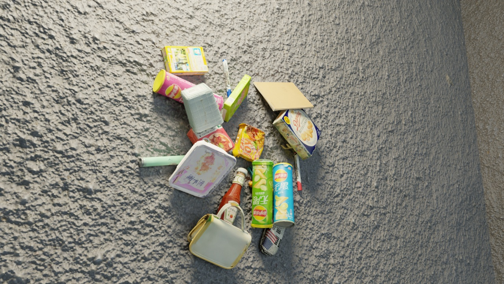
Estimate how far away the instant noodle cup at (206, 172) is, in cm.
103.7
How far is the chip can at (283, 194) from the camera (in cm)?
121.8
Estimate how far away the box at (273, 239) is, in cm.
121.5
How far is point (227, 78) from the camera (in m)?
1.24
